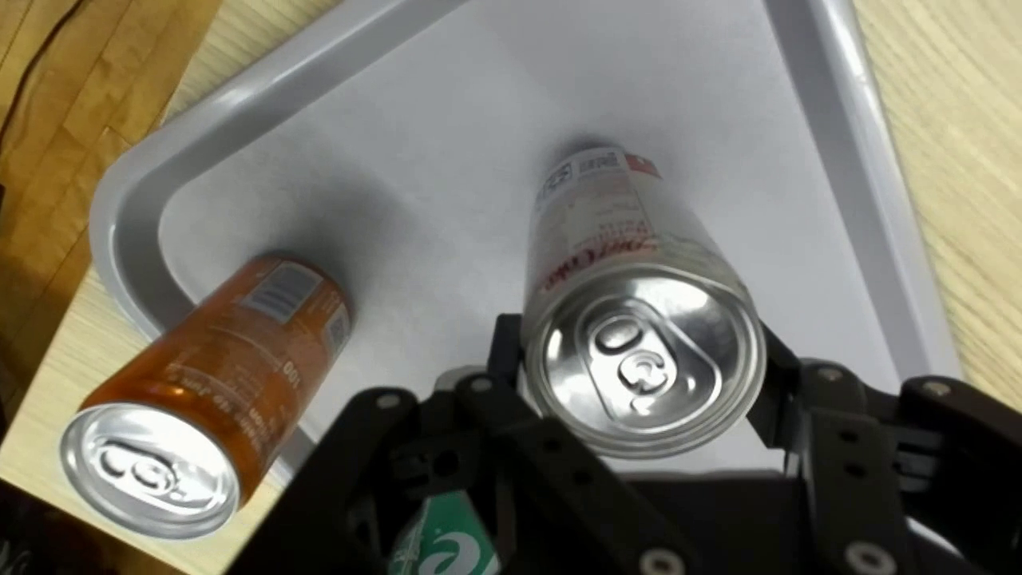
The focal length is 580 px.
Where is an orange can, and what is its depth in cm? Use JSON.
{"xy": [232, 367], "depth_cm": 18.5}
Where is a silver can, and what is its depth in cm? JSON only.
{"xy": [638, 319], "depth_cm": 13.5}
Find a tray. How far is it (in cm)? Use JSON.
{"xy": [448, 175], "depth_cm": 23.5}
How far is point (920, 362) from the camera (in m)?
0.25
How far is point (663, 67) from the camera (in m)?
0.21
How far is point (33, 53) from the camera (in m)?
0.95
